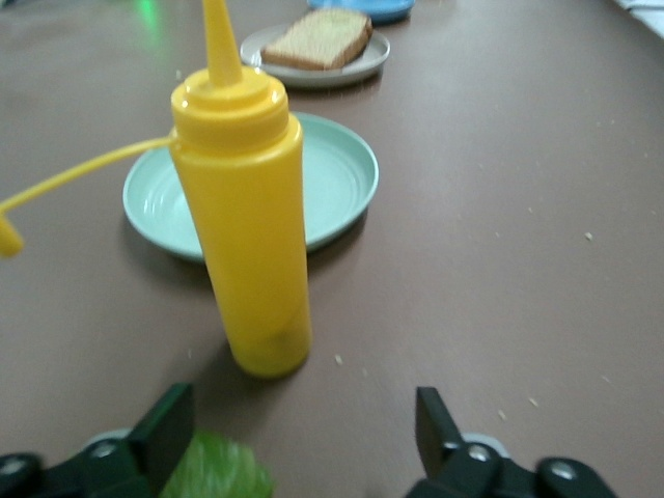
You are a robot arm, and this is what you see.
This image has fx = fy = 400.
Q1. Given that the bottle at column 236, row 135 won't move, must the mint-green plate at column 339, row 168 go left or right to reach it?
A1. left

Q2. The mint-green plate at column 339, row 168 is fixed in place. Closer to the camera or farther from it: which way does the bottle at column 236, row 135 have to go to reach it?
A2. farther

